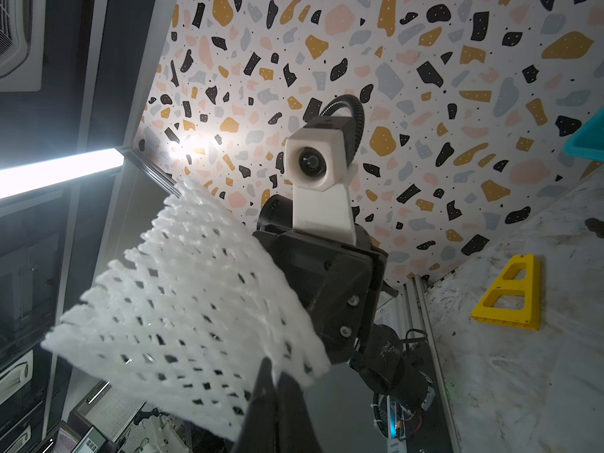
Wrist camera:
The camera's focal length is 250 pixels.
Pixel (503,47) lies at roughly 51.6 centimeters from the camera.
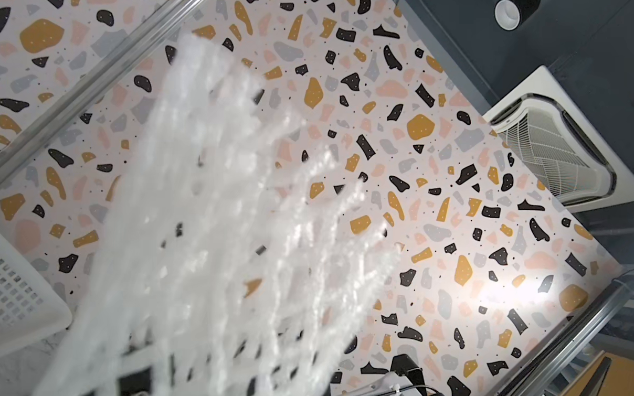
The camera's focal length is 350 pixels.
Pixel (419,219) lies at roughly 78.2 centimeters from the camera.
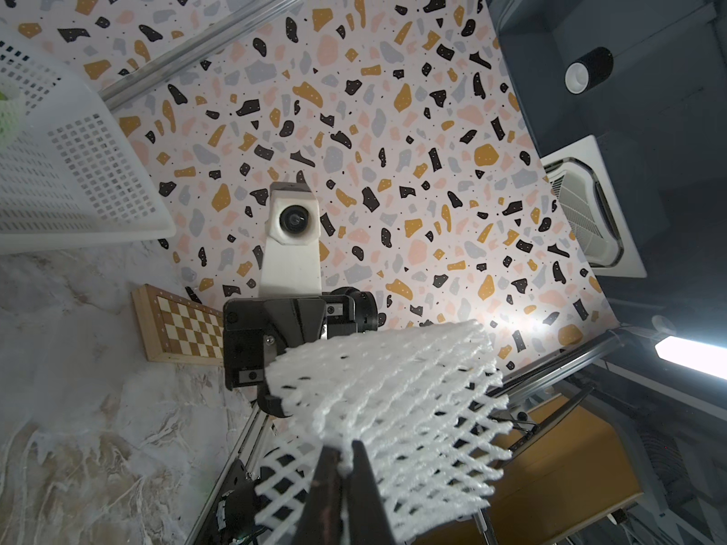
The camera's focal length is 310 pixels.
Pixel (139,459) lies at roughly 36.5 centimeters from the camera.
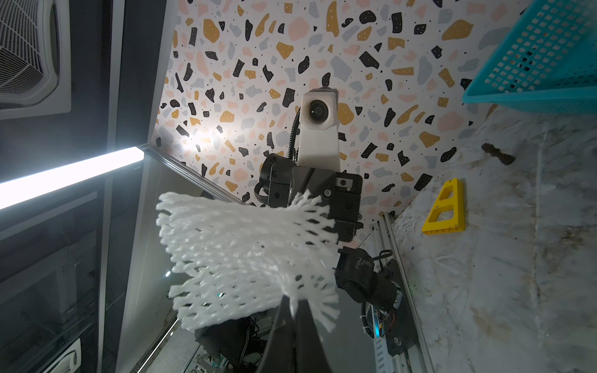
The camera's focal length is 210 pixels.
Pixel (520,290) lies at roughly 27.3 centimeters from the camera.
